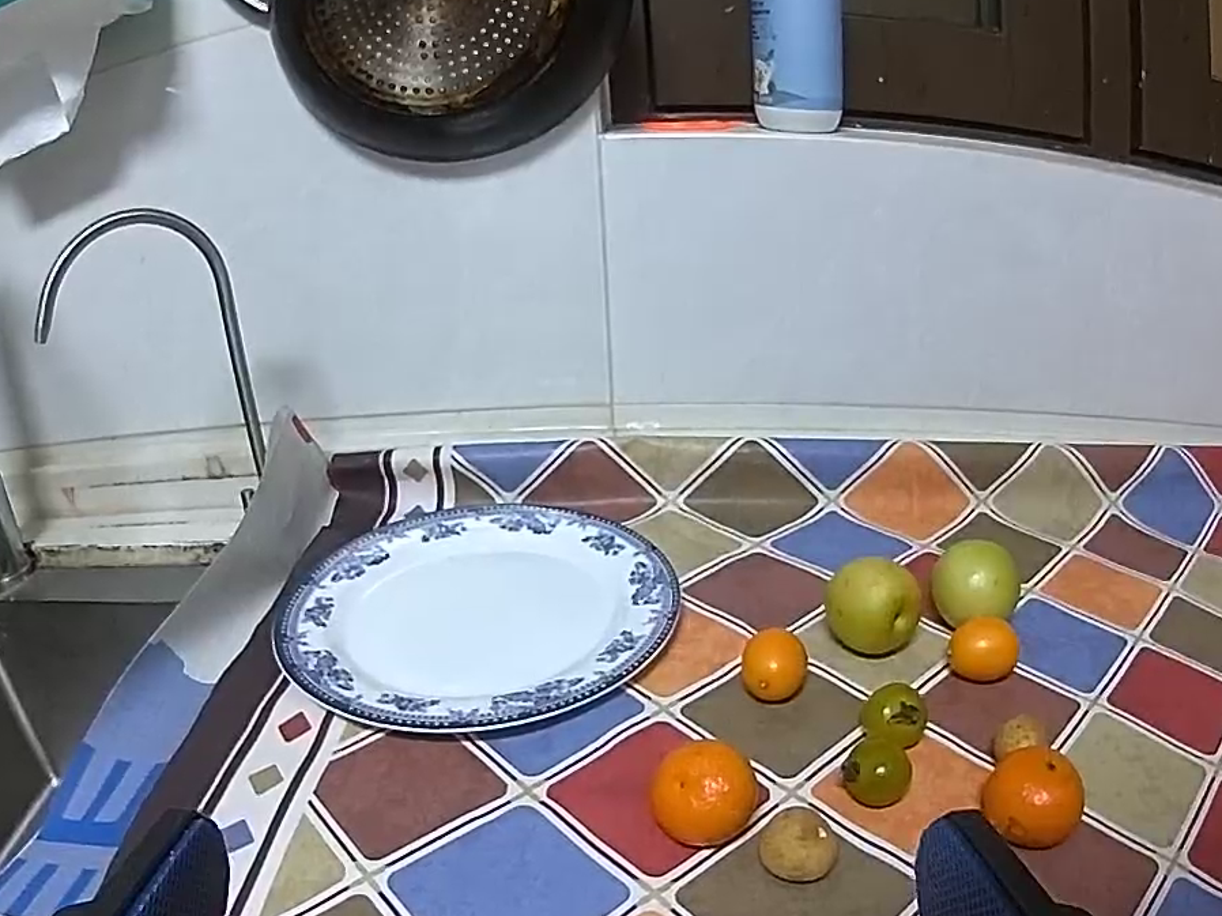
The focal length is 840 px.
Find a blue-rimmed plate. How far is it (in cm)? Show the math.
Location: (471, 619)
Opposite edges: (274, 640), (677, 600)
Size in pixels = √((677 − 274)² + (640 − 600)²) = 405 px
Physical size ≈ 21.7 cm
Depth = focal length × physical size ÷ size in pixels = 840 × 21.7 ÷ 405 = 45.0 cm
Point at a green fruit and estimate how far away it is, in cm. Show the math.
Location: (871, 602)
Opposite edges: (872, 557), (872, 656)
Size in pixels = 656 − 557 = 99 px
Physical size ≈ 4.9 cm
Depth = focal length × physical size ÷ size in pixels = 840 × 4.9 ÷ 99 = 41.6 cm
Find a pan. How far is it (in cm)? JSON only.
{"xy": [456, 49], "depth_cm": 41.5}
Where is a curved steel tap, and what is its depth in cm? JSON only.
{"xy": [139, 215], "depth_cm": 39.3}
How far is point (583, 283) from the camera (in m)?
0.53
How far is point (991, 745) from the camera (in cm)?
34.1
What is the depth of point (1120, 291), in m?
0.48
